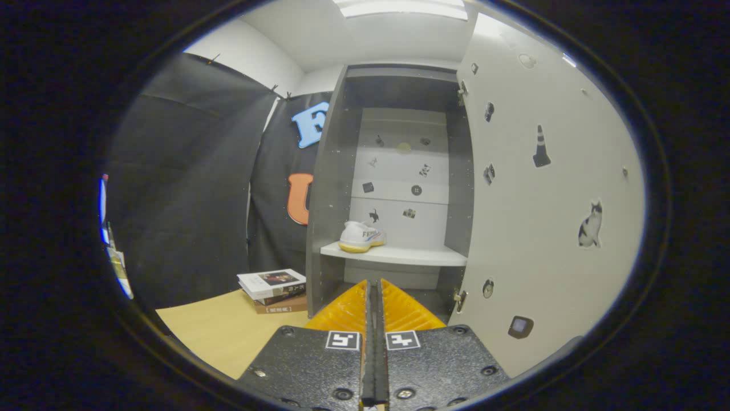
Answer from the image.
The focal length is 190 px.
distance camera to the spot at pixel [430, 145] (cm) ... 63.9
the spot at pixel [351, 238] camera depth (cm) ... 38.8
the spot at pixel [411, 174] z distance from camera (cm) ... 64.2
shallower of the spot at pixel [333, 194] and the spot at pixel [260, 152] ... spot at pixel [333, 194]
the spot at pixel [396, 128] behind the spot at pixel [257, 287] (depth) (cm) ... 17.0
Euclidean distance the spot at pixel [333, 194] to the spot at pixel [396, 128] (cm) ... 41.9
